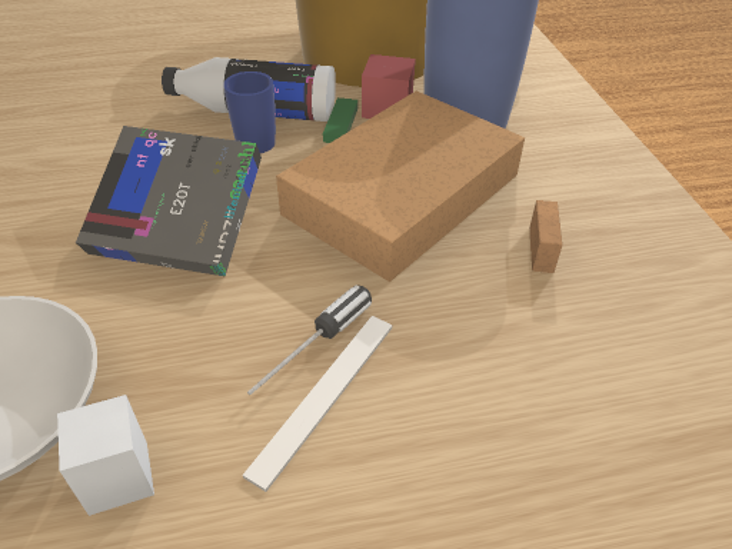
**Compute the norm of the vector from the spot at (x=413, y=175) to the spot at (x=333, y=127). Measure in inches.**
6.1

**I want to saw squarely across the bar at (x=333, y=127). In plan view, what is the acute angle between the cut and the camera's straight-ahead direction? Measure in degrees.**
80

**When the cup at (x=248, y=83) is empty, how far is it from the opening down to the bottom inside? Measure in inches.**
2.6

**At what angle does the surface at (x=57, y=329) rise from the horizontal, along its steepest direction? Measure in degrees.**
53

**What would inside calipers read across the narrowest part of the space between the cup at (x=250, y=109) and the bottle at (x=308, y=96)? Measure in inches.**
0.4

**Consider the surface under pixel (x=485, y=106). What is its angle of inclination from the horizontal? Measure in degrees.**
86

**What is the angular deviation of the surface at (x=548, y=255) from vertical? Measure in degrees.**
0

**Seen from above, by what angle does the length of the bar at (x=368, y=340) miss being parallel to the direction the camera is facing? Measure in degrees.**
31

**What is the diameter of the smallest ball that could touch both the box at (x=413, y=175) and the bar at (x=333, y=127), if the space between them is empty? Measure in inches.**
1.3

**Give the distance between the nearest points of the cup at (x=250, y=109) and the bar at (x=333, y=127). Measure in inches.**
1.9

